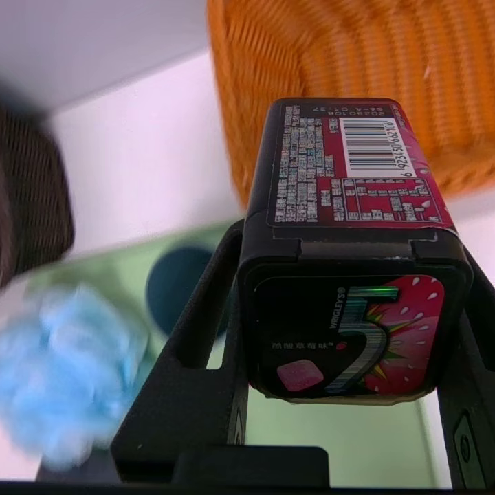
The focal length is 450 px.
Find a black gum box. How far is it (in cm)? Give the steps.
Pixel: (355, 272)
Edges: (242, 248), (464, 253)
Span in the image = √((464 - 242)² + (253 - 248)²) = 222 px
Physical span ≈ 4.3 cm
Depth = focal length × physical span / span in the image = 450 × 4.3 / 222 = 8.7 cm
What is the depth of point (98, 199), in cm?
45.3
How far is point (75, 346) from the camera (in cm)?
33.5
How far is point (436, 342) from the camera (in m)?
0.096
